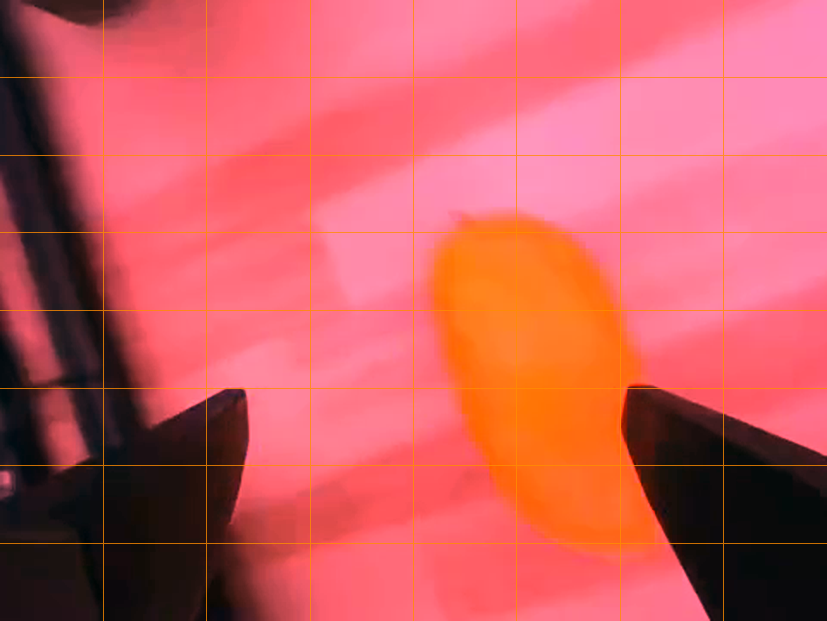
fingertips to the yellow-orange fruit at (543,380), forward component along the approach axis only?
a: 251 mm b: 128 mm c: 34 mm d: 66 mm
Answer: d
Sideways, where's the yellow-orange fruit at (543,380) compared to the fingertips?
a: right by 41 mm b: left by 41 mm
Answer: a
